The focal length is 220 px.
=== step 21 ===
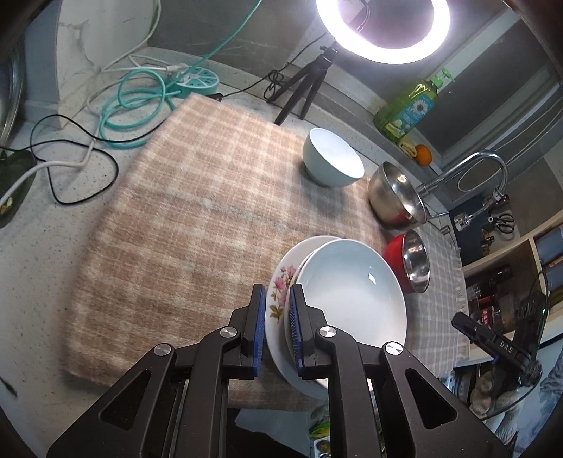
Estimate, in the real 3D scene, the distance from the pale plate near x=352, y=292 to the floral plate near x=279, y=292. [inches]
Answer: 4.2 inches
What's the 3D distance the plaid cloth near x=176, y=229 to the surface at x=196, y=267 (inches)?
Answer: 1.8 inches
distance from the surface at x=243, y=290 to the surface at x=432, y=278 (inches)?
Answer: 18.3 inches
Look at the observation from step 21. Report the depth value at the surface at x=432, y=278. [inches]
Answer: 16.7 inches
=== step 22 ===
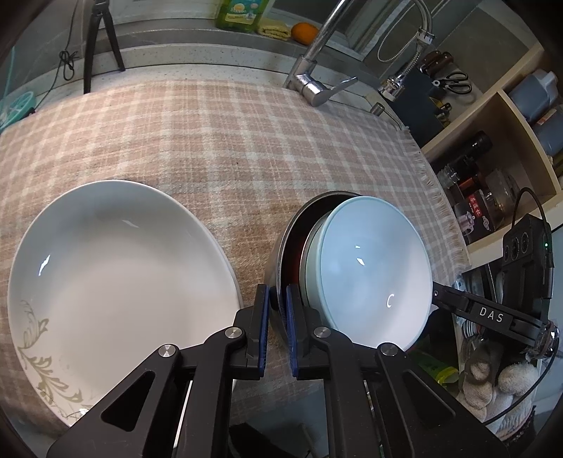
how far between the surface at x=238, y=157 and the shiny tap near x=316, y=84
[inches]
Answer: 8.6 inches
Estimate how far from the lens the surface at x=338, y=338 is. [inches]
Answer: 2.9 inches
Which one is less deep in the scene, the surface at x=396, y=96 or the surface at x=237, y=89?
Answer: the surface at x=237, y=89
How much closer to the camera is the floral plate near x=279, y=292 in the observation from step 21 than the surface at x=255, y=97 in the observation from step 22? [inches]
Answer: 3.2 inches
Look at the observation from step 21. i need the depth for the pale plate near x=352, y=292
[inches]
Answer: 10.1 inches
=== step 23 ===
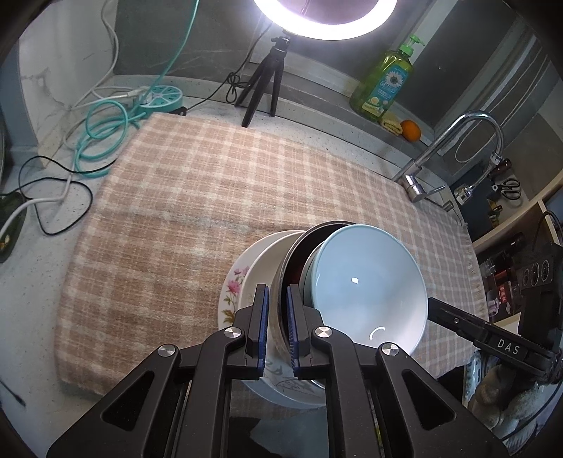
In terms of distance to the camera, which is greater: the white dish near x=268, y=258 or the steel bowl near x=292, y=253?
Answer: the white dish
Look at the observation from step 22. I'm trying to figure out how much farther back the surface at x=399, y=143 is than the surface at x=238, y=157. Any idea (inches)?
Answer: 8.2 inches
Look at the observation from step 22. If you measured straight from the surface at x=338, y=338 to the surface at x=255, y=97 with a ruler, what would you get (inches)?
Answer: 13.2 inches
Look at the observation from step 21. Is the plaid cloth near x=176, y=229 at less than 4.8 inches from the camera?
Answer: no
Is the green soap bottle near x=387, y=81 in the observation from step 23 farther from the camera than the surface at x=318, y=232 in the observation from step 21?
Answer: yes
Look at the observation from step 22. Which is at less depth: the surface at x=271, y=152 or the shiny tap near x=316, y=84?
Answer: the surface at x=271, y=152
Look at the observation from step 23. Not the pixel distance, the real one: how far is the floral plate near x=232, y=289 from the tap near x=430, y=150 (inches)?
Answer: 19.4 inches
